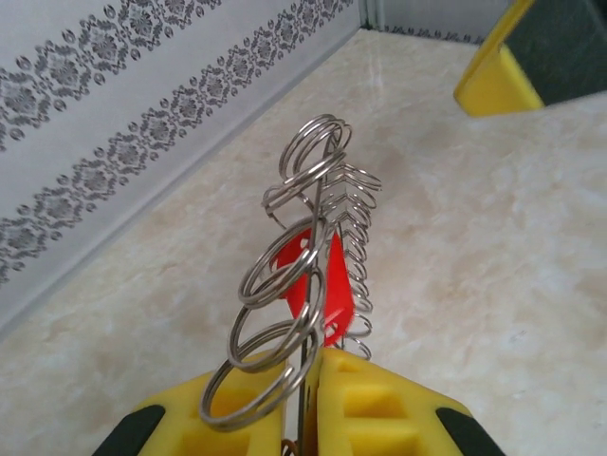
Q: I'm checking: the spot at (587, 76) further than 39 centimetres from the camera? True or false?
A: False.
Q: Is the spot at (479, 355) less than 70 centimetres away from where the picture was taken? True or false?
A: True.
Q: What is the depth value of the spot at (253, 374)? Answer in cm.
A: Maybe 8 centimetres.
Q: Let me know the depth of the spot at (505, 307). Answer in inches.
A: 14 inches.
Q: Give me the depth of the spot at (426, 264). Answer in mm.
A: 399 millimetres, roughly.
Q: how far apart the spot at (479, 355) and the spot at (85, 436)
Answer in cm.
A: Approximately 39 centimetres.
